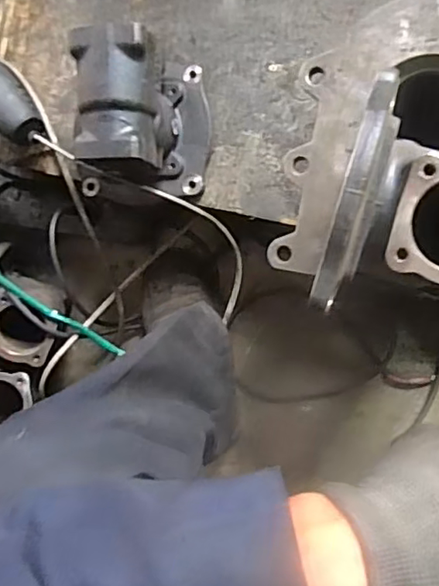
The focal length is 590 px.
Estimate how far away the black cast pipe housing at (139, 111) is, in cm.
59.7
